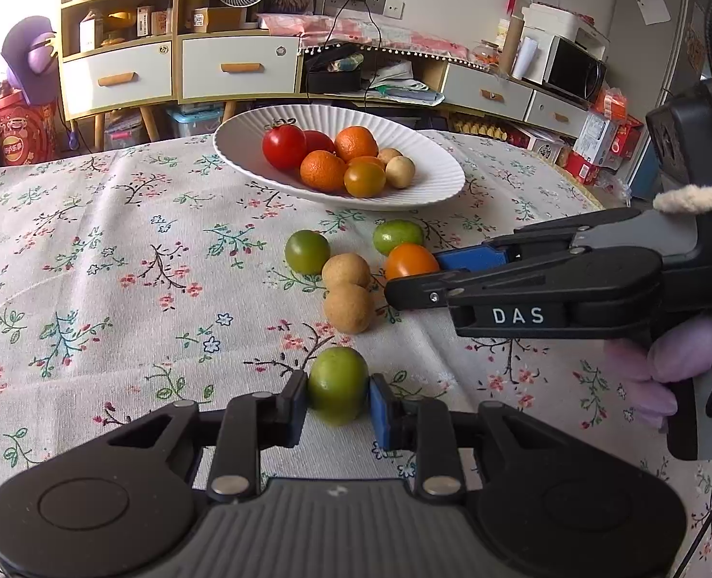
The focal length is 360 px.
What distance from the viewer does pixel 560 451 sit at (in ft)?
0.206

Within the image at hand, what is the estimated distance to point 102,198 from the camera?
0.788ft

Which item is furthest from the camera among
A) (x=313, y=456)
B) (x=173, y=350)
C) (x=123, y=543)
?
(x=173, y=350)

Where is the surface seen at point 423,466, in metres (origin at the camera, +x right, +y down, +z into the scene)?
(0.014, 0.036, 0.067)

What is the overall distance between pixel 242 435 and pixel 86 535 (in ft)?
0.146

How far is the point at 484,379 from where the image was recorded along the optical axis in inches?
7.16

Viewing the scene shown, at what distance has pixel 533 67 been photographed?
1.197 meters

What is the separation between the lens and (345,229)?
10.01 inches

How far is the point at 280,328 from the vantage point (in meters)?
0.186

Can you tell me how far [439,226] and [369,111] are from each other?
105.8 centimetres

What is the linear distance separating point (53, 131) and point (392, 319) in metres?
1.381

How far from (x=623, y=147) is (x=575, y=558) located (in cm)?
215.1

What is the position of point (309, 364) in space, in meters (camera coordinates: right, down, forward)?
(-0.023, 0.037, 0.175)

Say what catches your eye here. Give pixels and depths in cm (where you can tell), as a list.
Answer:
- white plate [425,191]
- green fruit [338,391]: 13.6 cm

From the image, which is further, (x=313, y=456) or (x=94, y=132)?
(x=94, y=132)

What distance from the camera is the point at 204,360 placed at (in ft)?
0.532

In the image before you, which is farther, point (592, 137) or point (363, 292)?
point (592, 137)

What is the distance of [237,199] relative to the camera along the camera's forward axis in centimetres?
26.2
